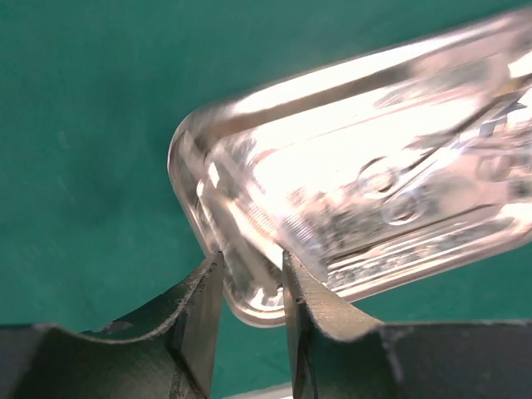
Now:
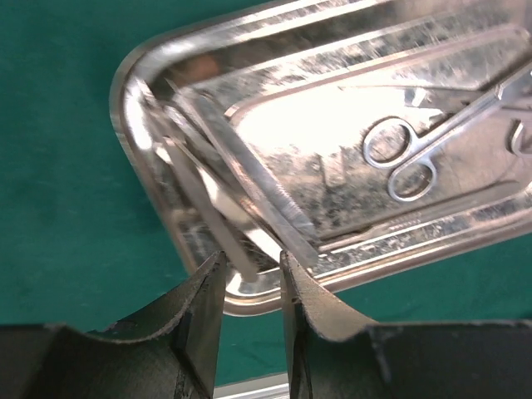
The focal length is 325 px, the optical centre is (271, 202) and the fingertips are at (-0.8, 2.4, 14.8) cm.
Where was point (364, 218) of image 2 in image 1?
[364, 240]
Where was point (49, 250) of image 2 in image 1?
[109, 270]
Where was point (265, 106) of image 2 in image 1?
[279, 153]
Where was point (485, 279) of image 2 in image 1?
[479, 292]
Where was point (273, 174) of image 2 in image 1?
[287, 206]
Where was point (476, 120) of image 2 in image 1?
[451, 158]
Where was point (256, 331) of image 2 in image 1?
[277, 341]
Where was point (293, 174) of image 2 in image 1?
[303, 206]
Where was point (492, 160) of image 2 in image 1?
[469, 189]
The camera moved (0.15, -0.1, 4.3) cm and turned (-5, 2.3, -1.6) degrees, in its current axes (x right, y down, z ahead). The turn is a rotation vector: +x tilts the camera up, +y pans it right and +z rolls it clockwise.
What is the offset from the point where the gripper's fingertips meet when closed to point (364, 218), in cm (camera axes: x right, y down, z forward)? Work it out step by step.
Same point in image 1: (364, 240)
Lens distortion: small
Without the rotation = (364, 240) rotated by (5, -2.3, 1.6) degrees = (349, 214)
Shift in x = 349 - 364 = -15 px
Pixels from centre = 349 - 271 = 78 px
Depth = (focal length * move right - pixels from centre * move ahead) / shift = (325 * 0.15 - 78 * 4.3) / (-15) = (48.75 - 335.4) / (-15) = -286.65 / (-15) = 19.1 cm
Right of the camera = (x - centre x) * depth / focal length = (364 - 271) * 19.1 / 325 = 5.5 cm
Down from the camera = (y - centre y) * depth / focal length = (218 - 202) * 19.1 / 325 = 0.9 cm
Offset = (right, down, depth) - fingertips = (5.5, 0.9, 19.1) - (-0.8, 2.4, 14.8) = (6.3, -1.5, 4.3) cm
Would the fingertips close on that exact spot? no
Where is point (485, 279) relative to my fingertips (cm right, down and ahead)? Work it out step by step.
Same point in image 1: (479, 292)
Lens distortion: small
Without the rotation = (479, 292) rotated by (5, -2.3, 1.6) degrees = (455, 266)
Shift in x = 455 - 485 = -30 px
Pixels from centre = 455 - 271 = 184 px
Depth = (focal length * move right - pixels from centre * move ahead) / shift = (325 * 0.15 - 184 * 4.3) / (-30) = (48.75 - 791.2) / (-30) = -742.45 / (-30) = 24.7 cm
Right of the camera ≈ 16.5 cm
Down from the camera ≈ 6.0 cm
Offset = (right, down, depth) - fingertips = (16.5, 6.0, 24.7) - (-0.8, 2.4, 14.8) = (17.3, 3.6, 9.9) cm
Would the fingertips close on that exact spot? no
